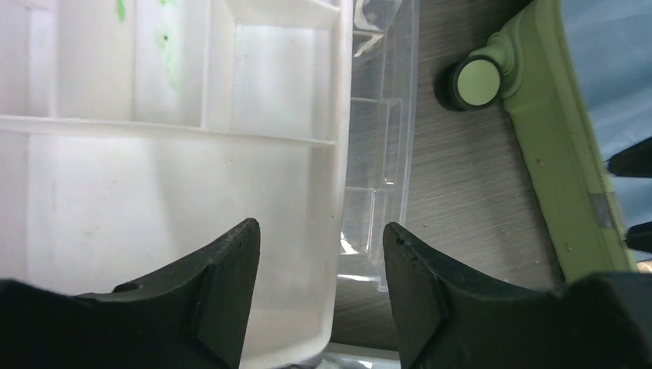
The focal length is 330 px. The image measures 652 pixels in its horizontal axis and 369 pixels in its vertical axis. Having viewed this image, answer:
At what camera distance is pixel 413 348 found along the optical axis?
9.7 centimetres

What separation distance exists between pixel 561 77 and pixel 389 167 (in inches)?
7.04

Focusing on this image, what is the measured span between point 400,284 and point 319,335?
6.0 cm

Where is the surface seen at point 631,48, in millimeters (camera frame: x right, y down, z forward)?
(359, -162, 386)

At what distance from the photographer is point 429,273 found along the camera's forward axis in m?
0.085

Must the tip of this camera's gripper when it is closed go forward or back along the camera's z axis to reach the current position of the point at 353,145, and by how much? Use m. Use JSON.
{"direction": "forward", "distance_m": 0.231}

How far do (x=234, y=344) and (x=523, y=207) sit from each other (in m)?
0.392

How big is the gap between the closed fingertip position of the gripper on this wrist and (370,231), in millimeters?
244

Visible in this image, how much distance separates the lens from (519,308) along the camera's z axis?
45 millimetres

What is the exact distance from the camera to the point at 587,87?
1.251 feet

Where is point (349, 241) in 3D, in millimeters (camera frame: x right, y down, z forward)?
(27, 64, 384)

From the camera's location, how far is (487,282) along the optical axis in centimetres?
7.8

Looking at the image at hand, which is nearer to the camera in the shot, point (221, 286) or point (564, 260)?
point (221, 286)

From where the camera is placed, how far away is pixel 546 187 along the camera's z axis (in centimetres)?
35.2

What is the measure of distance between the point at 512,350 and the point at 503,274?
1.306 ft

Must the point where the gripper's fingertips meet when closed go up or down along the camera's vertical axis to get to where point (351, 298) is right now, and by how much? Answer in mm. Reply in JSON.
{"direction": "down", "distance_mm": 113}

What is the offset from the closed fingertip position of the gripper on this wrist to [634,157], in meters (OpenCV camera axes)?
(0.183, -0.035, 0.043)

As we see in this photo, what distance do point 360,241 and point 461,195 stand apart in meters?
0.131

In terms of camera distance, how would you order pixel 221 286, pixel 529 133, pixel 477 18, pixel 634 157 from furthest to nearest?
pixel 477 18 → pixel 529 133 → pixel 634 157 → pixel 221 286

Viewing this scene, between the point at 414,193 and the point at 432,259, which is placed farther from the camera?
the point at 414,193

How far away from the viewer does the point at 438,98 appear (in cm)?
38.1

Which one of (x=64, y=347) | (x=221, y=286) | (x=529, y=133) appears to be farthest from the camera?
(x=529, y=133)

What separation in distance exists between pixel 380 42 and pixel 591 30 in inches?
9.70

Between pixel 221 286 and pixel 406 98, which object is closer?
pixel 221 286

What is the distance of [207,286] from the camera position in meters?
0.082

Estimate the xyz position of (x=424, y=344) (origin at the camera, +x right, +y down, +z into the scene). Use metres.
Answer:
(0.026, 0.041, 0.086)

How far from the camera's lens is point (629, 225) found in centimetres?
37.7
